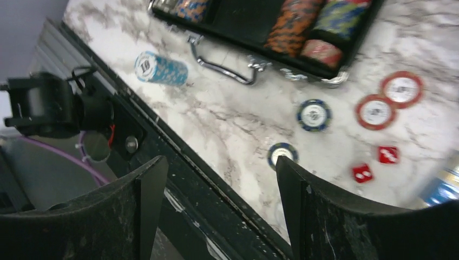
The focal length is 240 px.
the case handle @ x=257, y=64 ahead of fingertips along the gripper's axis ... 0.16 m
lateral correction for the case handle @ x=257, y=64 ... right
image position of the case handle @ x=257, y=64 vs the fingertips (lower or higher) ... higher
